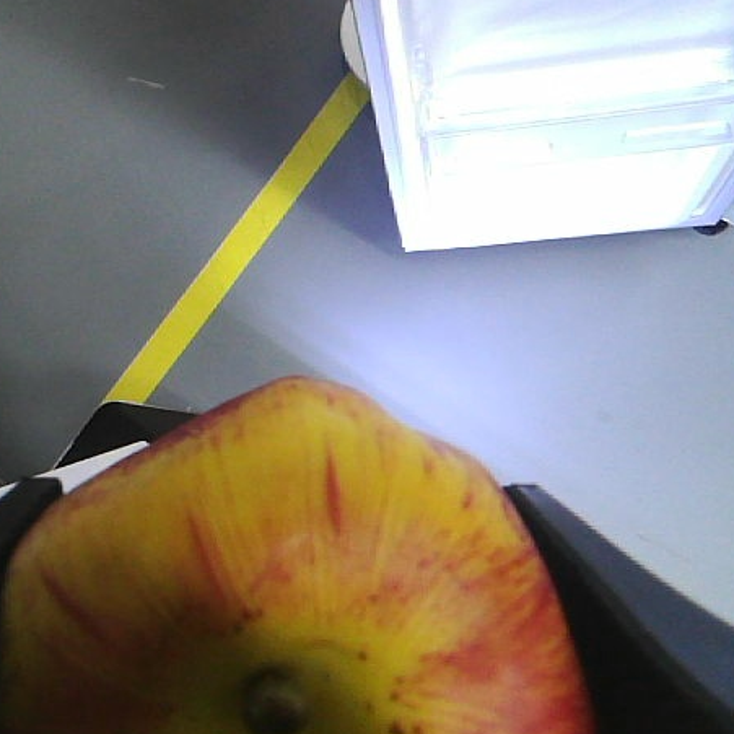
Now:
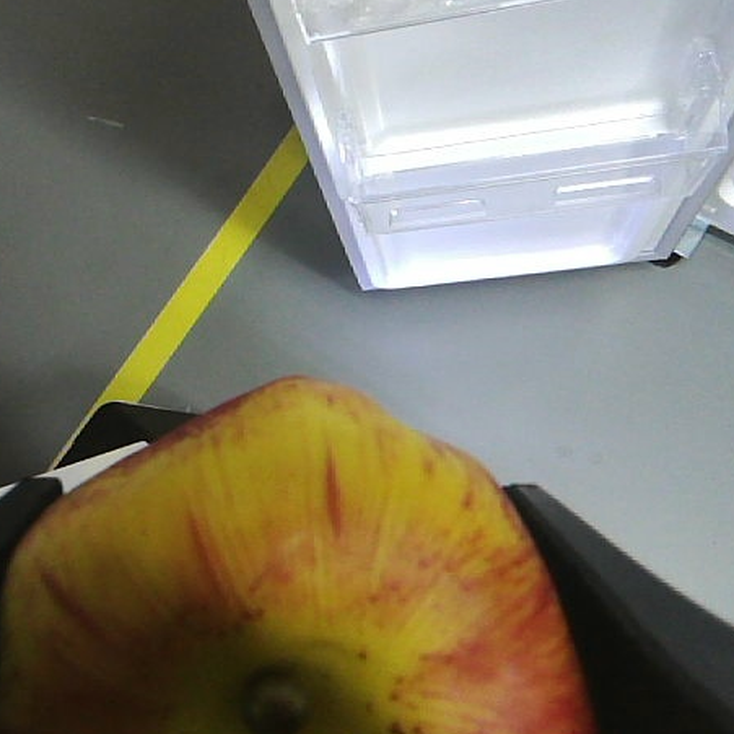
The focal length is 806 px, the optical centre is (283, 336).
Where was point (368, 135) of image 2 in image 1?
[436, 77]
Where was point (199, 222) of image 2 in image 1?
[236, 188]
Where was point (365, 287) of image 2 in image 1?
[407, 248]
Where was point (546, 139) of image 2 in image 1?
[616, 83]
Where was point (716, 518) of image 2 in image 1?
out of view
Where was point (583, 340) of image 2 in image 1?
[625, 307]
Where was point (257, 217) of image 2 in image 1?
[299, 179]
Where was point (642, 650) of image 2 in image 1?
on the gripper
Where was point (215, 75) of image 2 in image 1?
[256, 40]
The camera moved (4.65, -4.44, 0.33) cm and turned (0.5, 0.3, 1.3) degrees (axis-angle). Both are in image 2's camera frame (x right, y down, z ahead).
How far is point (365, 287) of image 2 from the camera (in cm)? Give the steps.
In image 1: (407, 248)
Lens distortion: small
Without the rotation = (407, 248) rotated by (-0.5, -0.3, -1.3) degrees = (401, 252)
Shift in x = 401 - 365 = 36 px
Pixels from centre = 401 - 283 = 118 px
Depth = (focal length · move right - pixels from centre · move ahead) / shift = (806 · 4.65 - 118 · 0.33) / 36 = (3747.9 - 38.94) / 36 = 3708.96 / 36 = 103.0 cm
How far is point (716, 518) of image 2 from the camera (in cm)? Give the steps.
In image 1: out of view, so can't triangulate
Estimated depth ≈ 93.7 cm
